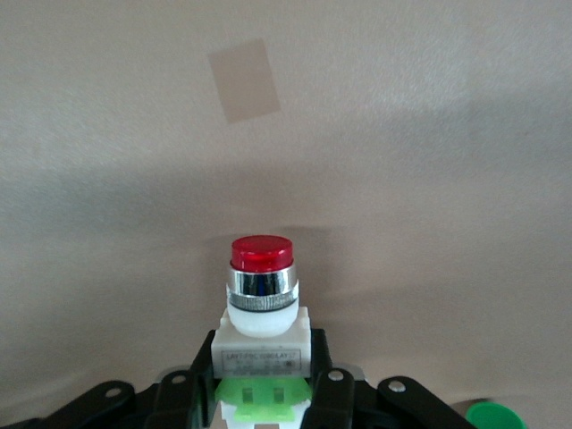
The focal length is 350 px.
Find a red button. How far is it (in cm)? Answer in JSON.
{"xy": [256, 254], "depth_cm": 12.5}
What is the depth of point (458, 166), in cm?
14.9
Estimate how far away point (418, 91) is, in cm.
14.3
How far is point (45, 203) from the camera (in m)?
0.152
